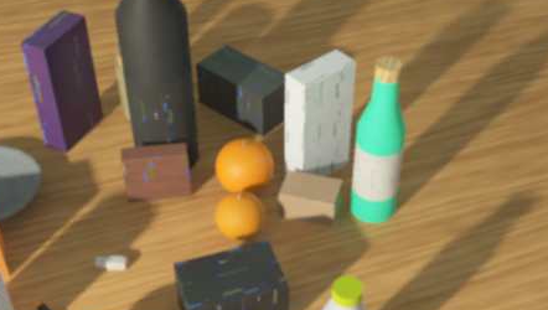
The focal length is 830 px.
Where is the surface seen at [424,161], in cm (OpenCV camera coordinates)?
(21.6, 1.0, 118.2)

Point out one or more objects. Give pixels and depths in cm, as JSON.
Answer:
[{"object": "bottle", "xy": [156, 58], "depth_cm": 103.2}, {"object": "box", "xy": [156, 172], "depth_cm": 109.2}]

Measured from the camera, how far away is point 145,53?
102.7cm

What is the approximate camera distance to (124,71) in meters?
1.07

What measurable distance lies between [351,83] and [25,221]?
1.509ft

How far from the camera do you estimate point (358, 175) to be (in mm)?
1052

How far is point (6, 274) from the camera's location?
1017 millimetres

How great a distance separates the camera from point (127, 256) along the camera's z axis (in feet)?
3.43

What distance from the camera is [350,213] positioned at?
3.617 ft

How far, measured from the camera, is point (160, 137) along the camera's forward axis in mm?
1111

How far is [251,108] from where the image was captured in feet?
3.96

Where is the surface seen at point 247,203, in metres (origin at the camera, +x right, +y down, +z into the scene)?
(-0.033, 0.061, 1.036)
